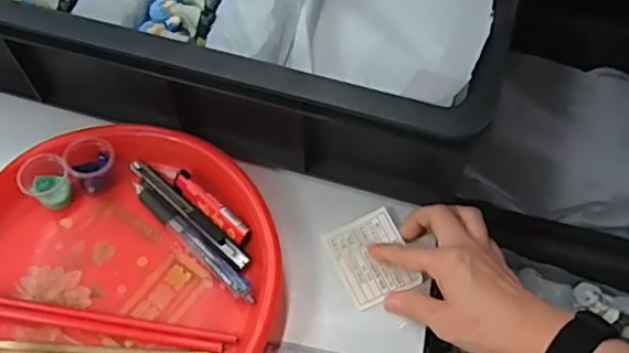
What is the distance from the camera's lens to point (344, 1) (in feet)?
1.940

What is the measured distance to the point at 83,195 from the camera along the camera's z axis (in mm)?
505

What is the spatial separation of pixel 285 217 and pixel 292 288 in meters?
0.058

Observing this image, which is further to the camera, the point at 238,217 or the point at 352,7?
the point at 352,7

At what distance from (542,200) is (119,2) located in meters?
0.593

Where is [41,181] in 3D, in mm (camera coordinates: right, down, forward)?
(-217, 4, 491)

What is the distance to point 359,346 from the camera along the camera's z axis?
44.5 cm

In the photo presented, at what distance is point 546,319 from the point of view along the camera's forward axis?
0.376m

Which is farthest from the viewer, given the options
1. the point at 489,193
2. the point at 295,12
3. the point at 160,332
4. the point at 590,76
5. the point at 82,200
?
the point at 590,76

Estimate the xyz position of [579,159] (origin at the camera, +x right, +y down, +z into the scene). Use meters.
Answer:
(0.381, -0.025, 0.886)

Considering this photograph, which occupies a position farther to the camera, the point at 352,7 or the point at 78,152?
the point at 352,7

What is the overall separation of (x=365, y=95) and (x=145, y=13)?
26.4cm

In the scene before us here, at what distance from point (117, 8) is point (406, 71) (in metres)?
0.261

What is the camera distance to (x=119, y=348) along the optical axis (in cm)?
44.1

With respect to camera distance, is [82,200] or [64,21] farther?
[82,200]

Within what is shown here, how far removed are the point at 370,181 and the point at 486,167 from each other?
1.342 feet

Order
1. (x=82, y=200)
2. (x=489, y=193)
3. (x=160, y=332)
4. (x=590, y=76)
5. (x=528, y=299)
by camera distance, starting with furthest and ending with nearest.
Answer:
1. (x=590, y=76)
2. (x=489, y=193)
3. (x=82, y=200)
4. (x=160, y=332)
5. (x=528, y=299)

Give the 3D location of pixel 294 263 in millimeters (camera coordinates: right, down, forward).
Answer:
(-16, 68, 483)

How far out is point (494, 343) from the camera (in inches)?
15.39

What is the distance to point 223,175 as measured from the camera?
489mm

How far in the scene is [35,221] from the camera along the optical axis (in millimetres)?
486

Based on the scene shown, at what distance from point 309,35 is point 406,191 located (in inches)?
6.50

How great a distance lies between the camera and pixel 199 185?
0.489 metres
